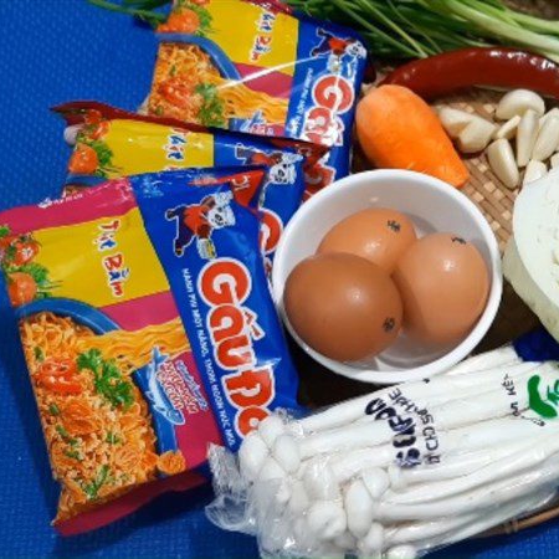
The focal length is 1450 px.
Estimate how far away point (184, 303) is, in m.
0.633
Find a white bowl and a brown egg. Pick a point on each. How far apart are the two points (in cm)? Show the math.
White bowl: pixel (426, 221), depth ≈ 68.9 cm
Brown egg: pixel (343, 306), depth ≈ 61.0 cm
Offset in the image plane ≈ 5.3 cm
Depth offset = 68.9 − 61.0 = 7.9 cm
Total distance = √(offset in the image plane² + depth offset²) = √(5.3² + 7.9²) = 9.5 cm
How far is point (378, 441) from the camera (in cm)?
60.8
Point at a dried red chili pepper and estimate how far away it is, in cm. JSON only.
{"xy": [507, 75], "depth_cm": 72.2}
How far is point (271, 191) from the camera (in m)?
0.665
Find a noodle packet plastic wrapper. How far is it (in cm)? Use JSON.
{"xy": [142, 332], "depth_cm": 63.2}
